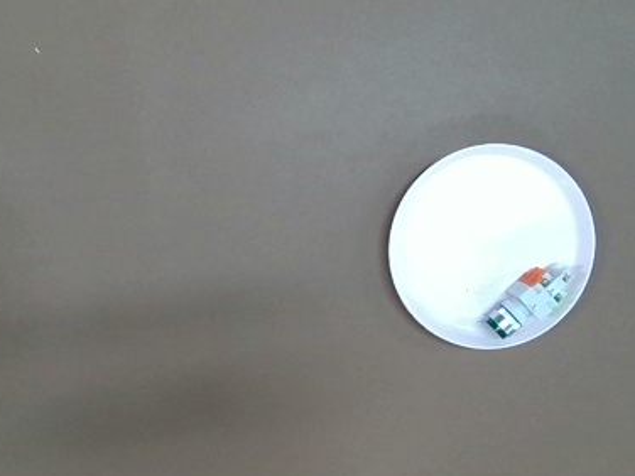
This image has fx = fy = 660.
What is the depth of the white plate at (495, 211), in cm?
58.4
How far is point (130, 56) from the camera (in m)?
0.581
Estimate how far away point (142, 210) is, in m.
0.601
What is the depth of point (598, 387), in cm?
61.8
